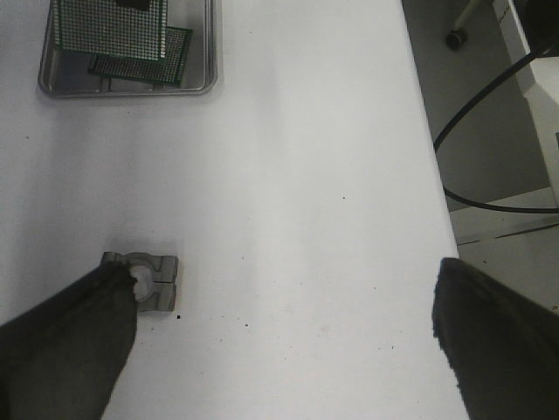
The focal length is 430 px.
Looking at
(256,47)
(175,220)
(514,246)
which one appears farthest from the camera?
(514,246)

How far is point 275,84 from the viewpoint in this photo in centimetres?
38.9

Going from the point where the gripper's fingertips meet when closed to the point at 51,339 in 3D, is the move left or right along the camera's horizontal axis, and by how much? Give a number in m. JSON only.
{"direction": "left", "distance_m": 0.040}

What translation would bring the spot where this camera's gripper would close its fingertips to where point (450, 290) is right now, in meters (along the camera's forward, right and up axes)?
(-0.012, 0.041, 0.010)

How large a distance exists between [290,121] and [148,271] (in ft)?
0.561

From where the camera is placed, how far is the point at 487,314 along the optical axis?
3.49 inches

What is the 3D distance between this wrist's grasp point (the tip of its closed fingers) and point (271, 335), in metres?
0.208

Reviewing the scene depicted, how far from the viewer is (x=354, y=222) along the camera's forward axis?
1.137 feet

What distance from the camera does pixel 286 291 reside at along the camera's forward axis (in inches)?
12.75

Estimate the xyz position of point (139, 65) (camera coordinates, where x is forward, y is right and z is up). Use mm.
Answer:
(388, -126, 114)

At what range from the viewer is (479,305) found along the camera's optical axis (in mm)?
92

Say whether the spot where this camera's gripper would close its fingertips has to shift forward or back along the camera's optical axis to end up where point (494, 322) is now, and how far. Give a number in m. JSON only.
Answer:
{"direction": "back", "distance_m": 0.030}

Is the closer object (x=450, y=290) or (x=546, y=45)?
(x=450, y=290)

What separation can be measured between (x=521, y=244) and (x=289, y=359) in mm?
554

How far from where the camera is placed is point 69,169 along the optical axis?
1.152 ft

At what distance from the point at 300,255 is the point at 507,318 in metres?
0.255

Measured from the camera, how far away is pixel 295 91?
38.8 cm

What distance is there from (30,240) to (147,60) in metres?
0.179

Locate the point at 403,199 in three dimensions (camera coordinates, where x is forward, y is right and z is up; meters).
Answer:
(0.356, 0.102, -0.006)

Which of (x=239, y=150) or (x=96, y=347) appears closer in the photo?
(x=96, y=347)

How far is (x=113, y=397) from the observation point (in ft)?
0.961

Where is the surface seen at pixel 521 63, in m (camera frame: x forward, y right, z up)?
(0.369, 0.205, 0.109)

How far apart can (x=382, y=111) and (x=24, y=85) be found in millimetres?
312

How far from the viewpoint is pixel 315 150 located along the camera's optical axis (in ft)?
1.207

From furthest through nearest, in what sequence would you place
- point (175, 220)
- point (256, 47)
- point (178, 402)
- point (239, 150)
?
point (256, 47)
point (239, 150)
point (175, 220)
point (178, 402)

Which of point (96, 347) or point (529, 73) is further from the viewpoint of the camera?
point (529, 73)

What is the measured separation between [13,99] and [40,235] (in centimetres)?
12.7
